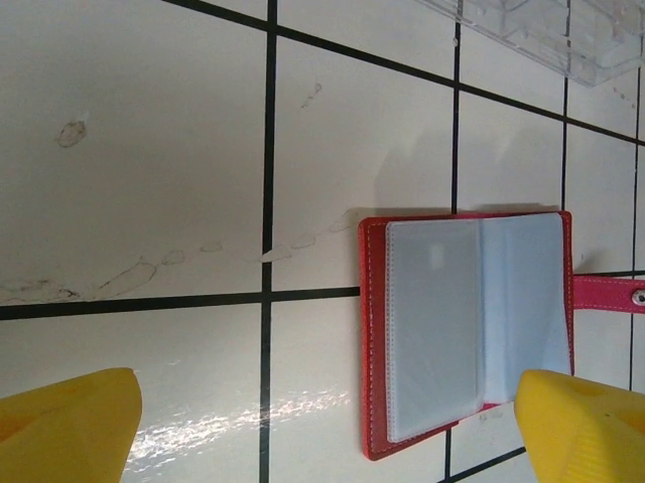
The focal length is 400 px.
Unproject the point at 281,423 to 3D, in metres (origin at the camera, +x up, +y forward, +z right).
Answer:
(-0.069, 0.152, -0.015)

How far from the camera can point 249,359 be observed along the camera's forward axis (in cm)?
14.5

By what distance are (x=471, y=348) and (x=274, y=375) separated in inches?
3.92

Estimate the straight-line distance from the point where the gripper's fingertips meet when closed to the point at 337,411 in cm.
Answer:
8.0

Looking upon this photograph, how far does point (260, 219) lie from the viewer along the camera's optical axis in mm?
146

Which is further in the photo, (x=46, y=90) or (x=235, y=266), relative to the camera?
(x=235, y=266)

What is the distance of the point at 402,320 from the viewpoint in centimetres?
17.0

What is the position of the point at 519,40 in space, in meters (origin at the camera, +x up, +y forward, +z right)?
(0.113, 0.220, 0.111)

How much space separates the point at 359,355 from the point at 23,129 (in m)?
0.141

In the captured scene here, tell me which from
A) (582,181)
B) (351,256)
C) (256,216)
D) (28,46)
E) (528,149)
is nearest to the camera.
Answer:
(28,46)

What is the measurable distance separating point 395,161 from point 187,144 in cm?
9.0

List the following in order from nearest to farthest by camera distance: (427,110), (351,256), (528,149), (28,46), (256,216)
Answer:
(28,46) → (256,216) → (351,256) → (427,110) → (528,149)

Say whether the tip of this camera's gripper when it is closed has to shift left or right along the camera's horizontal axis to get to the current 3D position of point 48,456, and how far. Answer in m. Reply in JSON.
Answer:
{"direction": "left", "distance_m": 0.046}

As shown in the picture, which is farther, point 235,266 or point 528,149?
point 528,149

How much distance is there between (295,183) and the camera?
0.153 metres

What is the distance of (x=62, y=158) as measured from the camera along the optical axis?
0.115 meters

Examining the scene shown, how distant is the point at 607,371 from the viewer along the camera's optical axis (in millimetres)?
281

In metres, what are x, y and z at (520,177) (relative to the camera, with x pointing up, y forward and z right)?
(0.038, 0.225, 0.113)

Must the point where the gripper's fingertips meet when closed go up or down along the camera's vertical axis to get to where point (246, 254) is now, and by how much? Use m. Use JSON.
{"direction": "up", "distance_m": 0.030}

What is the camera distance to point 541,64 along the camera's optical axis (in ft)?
0.767

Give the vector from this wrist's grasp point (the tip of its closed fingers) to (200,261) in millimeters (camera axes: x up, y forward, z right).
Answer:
(28, 42, -42)

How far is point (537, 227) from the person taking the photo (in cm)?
21.8

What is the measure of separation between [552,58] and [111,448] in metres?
0.285

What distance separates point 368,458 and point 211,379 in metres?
0.079

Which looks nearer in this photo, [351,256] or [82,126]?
[82,126]

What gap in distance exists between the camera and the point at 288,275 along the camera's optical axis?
0.500 feet
